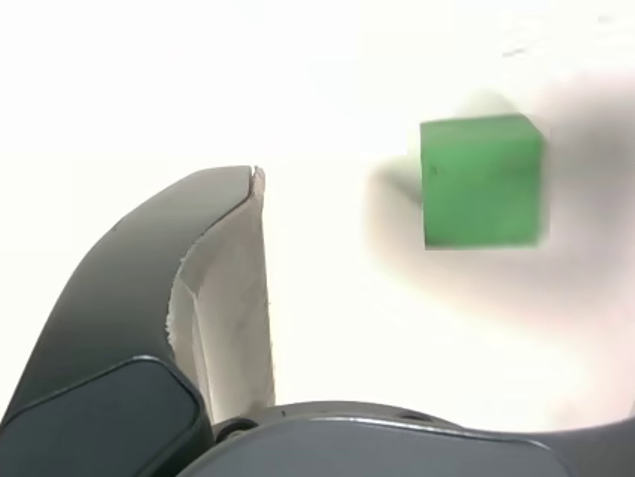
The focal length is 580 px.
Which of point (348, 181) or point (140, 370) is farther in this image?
point (348, 181)

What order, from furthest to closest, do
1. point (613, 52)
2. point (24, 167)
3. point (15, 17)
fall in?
point (24, 167) → point (15, 17) → point (613, 52)

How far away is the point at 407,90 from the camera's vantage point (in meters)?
0.239

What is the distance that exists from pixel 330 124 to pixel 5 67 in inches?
6.17

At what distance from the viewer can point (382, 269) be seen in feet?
0.899

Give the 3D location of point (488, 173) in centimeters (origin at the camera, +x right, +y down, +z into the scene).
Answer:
(6.1, -2.3, 21.4)

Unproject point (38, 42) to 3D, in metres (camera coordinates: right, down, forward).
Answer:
(-0.128, -0.090, 0.253)

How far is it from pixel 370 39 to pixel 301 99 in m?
0.037

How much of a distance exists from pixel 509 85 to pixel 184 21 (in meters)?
0.135

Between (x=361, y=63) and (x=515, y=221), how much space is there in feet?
0.283

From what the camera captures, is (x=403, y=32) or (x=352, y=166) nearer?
(x=403, y=32)

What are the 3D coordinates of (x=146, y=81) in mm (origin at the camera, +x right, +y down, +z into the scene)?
(-77, -71, 254)

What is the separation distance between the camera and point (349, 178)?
0.259m

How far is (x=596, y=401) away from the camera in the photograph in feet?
0.928

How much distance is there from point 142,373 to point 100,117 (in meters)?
0.223

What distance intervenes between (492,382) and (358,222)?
0.337 ft

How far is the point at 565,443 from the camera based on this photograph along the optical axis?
0.059 m

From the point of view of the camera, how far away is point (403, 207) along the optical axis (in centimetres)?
26.0

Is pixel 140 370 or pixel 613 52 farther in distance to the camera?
pixel 613 52

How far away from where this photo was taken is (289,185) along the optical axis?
10.40 inches

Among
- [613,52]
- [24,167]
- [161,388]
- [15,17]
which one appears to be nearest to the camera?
[161,388]

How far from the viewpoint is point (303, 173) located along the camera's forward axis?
10.27 inches

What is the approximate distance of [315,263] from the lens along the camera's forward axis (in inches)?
10.99
